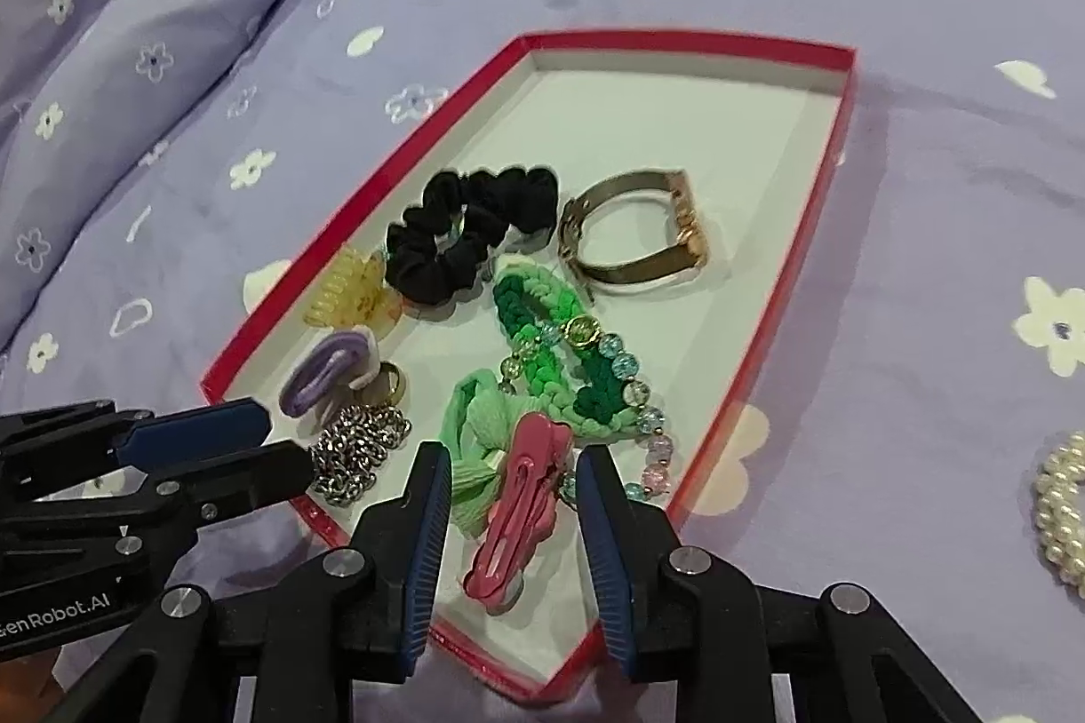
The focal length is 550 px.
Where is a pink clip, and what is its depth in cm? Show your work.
Pixel: (524, 512)
Opposite edges: (493, 505), (554, 526)
Size in pixels = sqrt((554 - 493)**2 + (526 - 505)**2) = 65 px
Actual size ~ 1.9 cm
Distance = focal length * actual size / size in pixels = 550 * 1.9 / 65 = 16.1 cm
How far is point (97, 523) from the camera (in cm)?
9.9
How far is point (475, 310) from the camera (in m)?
0.226
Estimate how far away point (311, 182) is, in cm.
33.2
